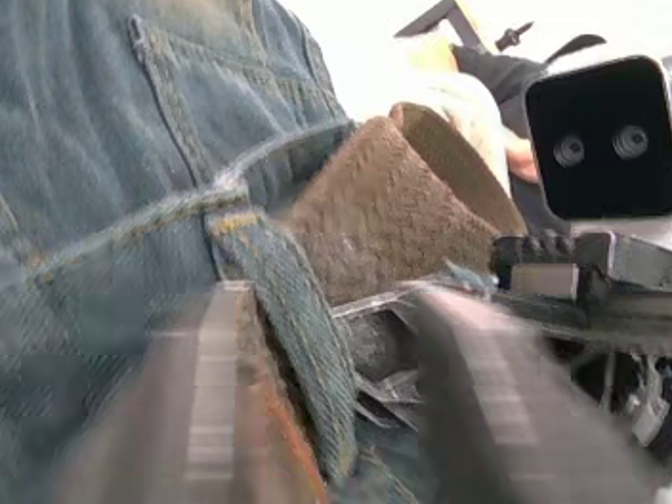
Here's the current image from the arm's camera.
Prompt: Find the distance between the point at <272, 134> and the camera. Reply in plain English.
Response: Looking through the camera, the point at <272, 134> is about 10.0 inches away.

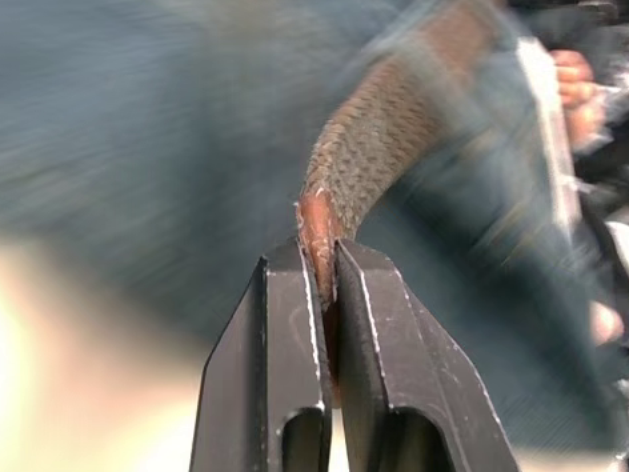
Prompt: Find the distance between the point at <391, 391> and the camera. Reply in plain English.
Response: Looking through the camera, the point at <391, 391> is about 2.4 inches away.

